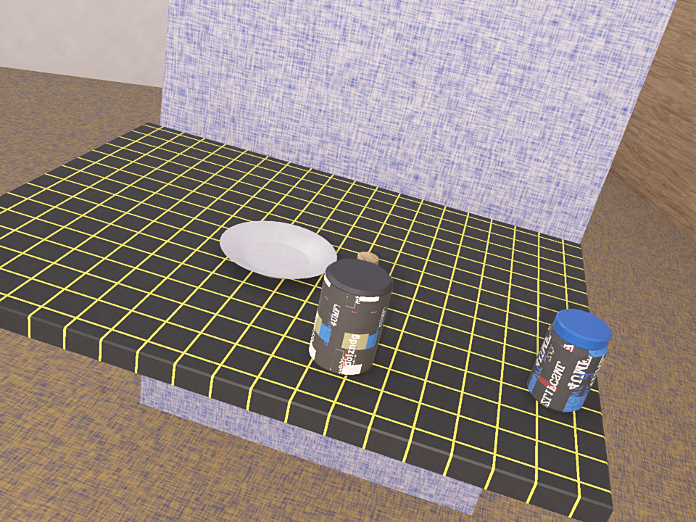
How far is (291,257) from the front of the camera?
0.97 m

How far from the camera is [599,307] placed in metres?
2.69

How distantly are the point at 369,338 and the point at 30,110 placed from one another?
3.08 meters

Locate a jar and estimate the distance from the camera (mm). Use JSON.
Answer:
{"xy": [569, 360], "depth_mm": 750}

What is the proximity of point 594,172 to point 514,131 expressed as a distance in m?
0.16

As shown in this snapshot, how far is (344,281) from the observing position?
0.72m

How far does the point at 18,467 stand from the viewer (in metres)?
1.50

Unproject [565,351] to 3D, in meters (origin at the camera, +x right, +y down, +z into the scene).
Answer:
(0.232, 0.097, 0.749)

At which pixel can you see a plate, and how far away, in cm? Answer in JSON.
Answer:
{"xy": [278, 249], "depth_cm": 98.0}

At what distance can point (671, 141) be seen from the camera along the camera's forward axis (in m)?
3.76

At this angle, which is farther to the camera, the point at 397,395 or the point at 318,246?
the point at 318,246

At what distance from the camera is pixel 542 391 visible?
780 mm

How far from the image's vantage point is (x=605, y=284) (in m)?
2.88

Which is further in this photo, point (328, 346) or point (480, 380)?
point (480, 380)

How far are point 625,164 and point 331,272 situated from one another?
12.466 ft

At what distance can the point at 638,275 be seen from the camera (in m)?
3.03

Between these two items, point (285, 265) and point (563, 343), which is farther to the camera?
point (285, 265)

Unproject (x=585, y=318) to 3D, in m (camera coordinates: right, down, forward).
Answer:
(0.261, 0.063, 0.773)

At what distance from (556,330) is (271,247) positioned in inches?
16.17
